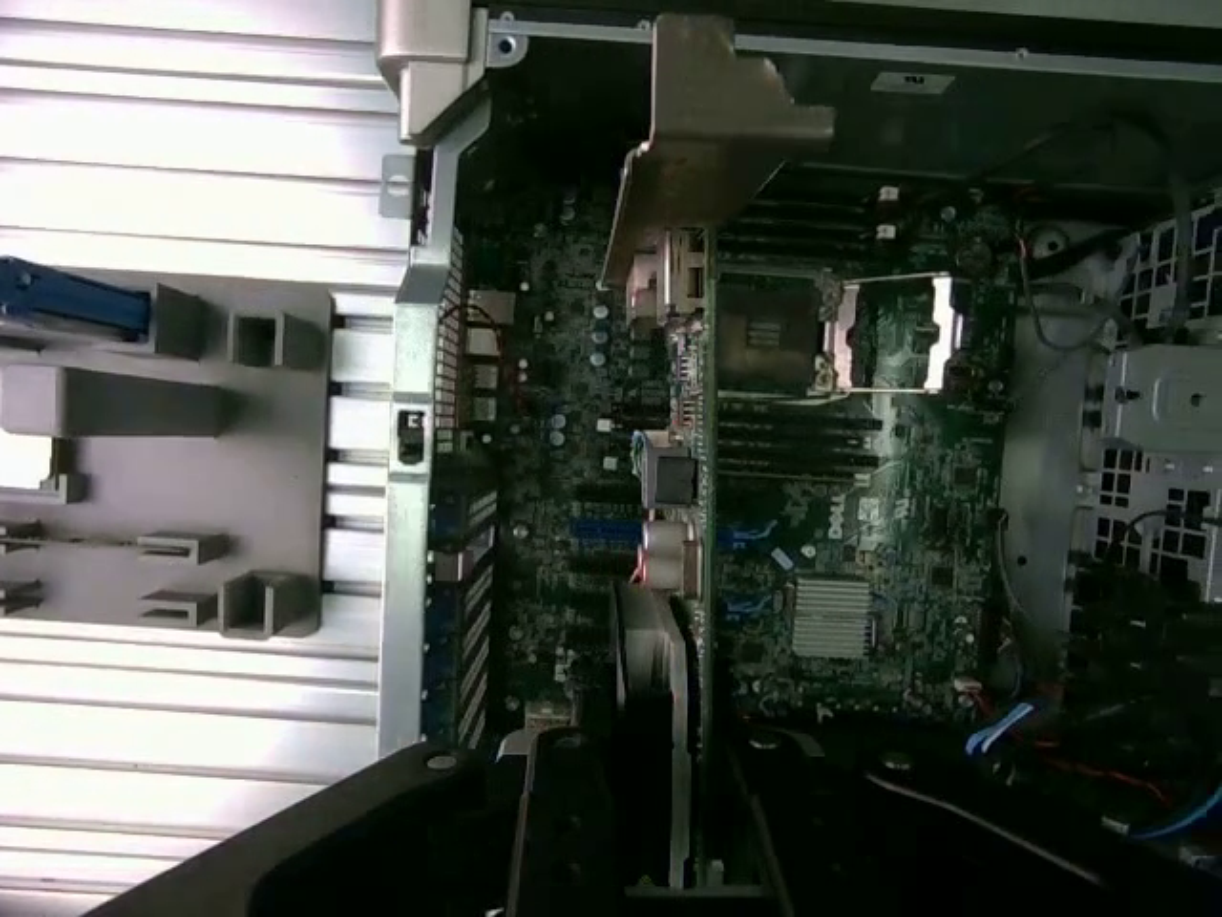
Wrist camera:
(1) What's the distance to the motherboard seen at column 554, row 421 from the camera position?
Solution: Looks like 42.0cm.
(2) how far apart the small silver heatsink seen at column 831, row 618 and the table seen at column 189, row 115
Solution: Close to 47.4cm.
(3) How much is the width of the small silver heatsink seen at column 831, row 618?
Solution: Something like 4.6cm.
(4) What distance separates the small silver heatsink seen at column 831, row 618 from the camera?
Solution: Roughly 42.6cm.
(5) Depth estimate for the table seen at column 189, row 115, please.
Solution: The camera is 43.7cm from the table seen at column 189, row 115.
